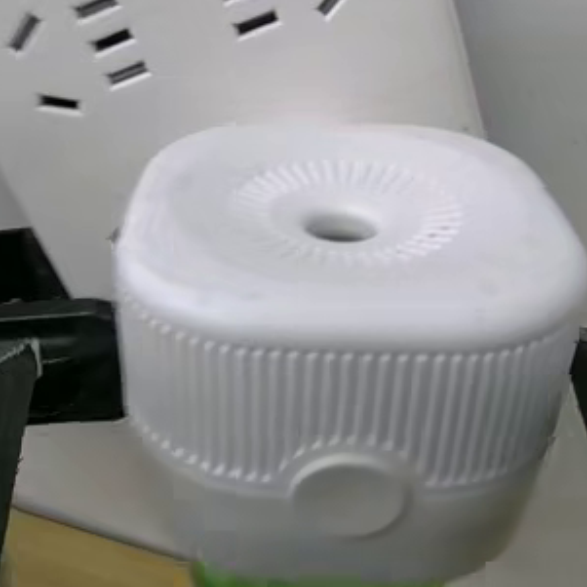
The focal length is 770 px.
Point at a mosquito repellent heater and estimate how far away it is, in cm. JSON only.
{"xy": [352, 350], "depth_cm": 7.7}
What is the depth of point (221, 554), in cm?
9.2
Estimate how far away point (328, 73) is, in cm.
13.8
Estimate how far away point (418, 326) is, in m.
0.077
